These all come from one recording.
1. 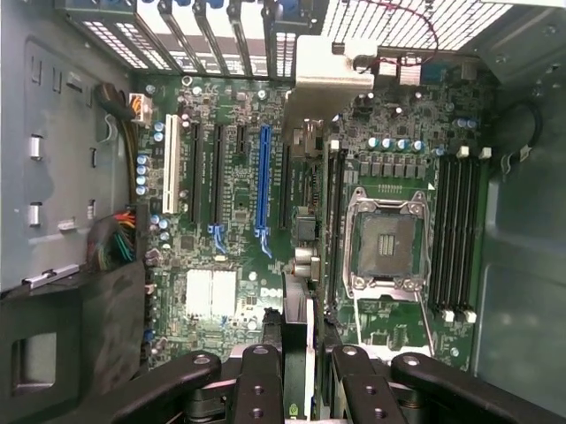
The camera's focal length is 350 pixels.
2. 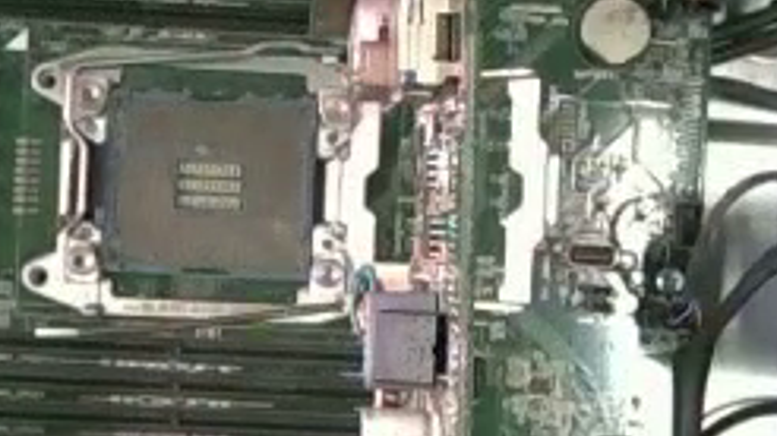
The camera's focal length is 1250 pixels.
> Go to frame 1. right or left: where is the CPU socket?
right
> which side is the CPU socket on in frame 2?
left
